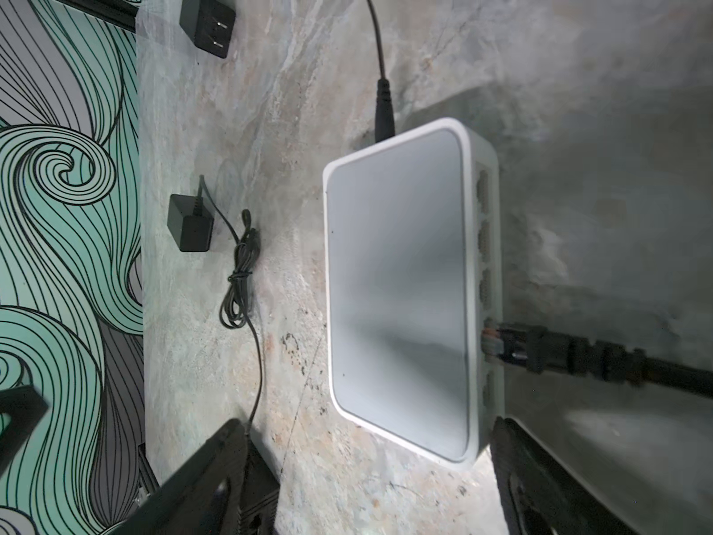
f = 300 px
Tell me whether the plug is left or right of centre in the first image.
right
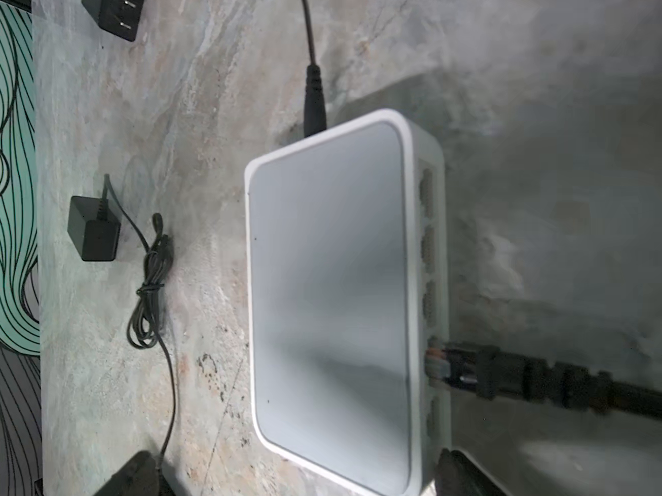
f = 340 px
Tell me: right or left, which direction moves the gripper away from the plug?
left
